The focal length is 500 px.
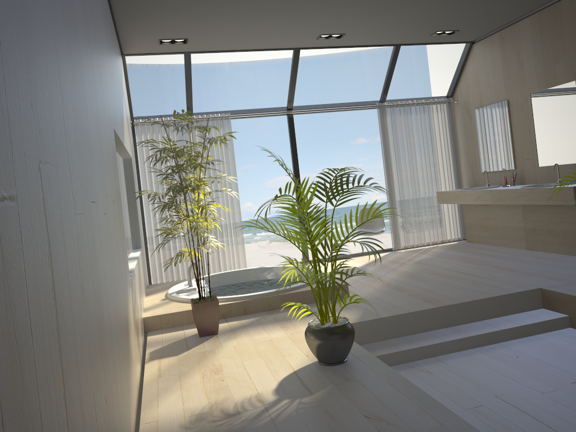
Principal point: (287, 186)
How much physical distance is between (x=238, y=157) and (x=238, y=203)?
34.9 ft

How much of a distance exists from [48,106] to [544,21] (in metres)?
5.78

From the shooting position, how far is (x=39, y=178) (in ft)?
3.28

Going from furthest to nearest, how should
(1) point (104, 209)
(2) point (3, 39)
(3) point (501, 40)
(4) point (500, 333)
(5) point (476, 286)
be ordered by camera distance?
(3) point (501, 40)
(5) point (476, 286)
(4) point (500, 333)
(1) point (104, 209)
(2) point (3, 39)

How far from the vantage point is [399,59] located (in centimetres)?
1720

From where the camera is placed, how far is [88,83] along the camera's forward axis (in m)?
2.05

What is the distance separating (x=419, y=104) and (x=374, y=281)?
3.07 meters

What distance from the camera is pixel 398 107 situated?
23.1ft

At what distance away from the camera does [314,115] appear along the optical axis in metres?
17.3

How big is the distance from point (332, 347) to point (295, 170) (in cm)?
408

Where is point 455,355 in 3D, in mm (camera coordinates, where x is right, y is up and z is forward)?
(1199, -1211, 3567)

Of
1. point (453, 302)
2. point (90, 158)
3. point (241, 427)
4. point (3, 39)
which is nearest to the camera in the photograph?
point (3, 39)

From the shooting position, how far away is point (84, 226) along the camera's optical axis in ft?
5.00

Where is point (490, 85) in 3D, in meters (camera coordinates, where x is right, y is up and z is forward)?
(2.65, 1.31, 6.52)

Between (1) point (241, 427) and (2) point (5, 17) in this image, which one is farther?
(1) point (241, 427)

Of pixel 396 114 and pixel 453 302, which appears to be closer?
pixel 453 302

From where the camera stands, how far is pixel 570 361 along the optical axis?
3.24 meters

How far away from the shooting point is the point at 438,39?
6.45m

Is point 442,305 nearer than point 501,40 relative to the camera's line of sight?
Yes

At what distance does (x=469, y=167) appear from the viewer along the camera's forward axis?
7139mm

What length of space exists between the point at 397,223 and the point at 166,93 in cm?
1139

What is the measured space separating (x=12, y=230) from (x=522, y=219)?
6.18m

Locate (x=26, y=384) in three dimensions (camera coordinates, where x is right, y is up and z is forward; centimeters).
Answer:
(-40, -31, 77)
